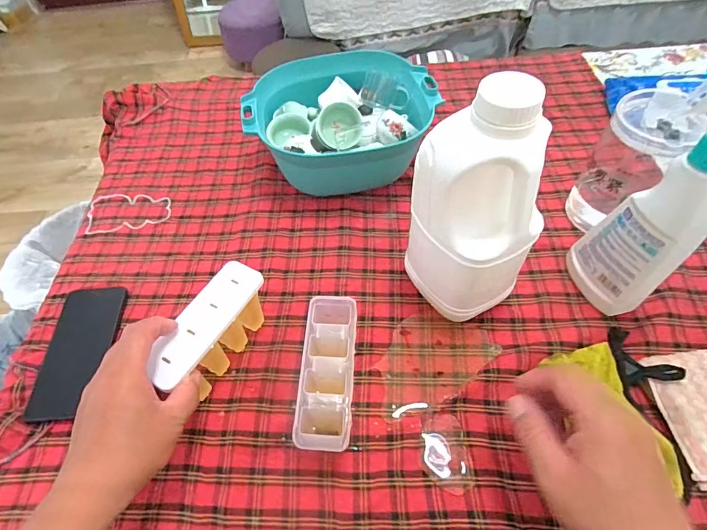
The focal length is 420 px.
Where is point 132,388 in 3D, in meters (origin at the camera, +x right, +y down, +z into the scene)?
(-0.178, 0.099, 0.323)

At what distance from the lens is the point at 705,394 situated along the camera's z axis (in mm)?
423

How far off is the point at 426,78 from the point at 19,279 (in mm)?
800

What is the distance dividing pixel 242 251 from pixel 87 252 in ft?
0.745

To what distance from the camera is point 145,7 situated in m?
2.056

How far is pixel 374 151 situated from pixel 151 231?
0.339m

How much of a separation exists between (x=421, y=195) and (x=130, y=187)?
1.606 ft

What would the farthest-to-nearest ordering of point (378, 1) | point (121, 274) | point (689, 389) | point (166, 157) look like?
point (378, 1) > point (166, 157) > point (121, 274) > point (689, 389)

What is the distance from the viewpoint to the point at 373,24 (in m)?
1.298

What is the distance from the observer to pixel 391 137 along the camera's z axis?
0.564m

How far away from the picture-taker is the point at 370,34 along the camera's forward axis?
1314 mm

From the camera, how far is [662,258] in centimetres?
40.7

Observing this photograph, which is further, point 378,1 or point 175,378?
point 378,1

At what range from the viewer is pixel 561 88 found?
759 millimetres

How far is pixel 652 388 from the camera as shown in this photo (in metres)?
0.430

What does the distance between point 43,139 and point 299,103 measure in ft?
4.685

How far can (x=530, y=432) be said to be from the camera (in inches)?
12.61

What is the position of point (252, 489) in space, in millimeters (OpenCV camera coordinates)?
(-98, 214, 393)

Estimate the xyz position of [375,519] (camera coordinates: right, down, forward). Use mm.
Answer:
(18, 227, 375)

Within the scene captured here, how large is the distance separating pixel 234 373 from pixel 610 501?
349 mm

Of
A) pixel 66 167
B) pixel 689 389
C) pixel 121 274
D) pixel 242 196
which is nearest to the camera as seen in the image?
pixel 689 389

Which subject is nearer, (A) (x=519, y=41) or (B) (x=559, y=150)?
(B) (x=559, y=150)
